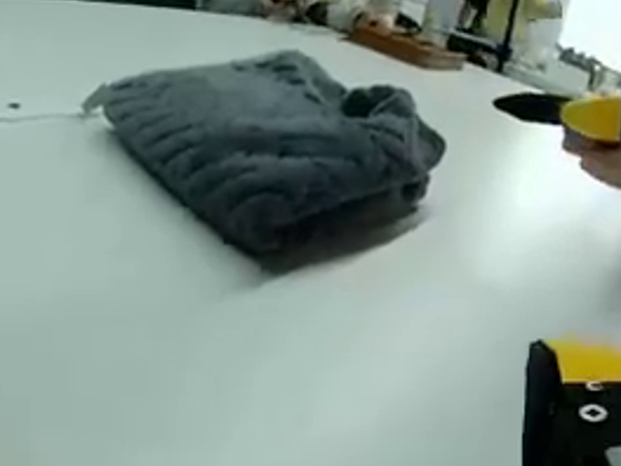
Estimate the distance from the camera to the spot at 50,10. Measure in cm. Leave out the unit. 70.8
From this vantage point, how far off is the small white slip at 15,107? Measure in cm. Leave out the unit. 31.7
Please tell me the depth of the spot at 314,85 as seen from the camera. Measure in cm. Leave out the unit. 38.3
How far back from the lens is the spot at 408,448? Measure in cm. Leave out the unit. 16.9
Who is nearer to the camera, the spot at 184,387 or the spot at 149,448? spot at 149,448
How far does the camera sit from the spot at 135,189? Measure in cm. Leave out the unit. 27.5
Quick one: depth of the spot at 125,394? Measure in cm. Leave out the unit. 15.4
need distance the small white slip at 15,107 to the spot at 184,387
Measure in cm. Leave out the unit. 27.4
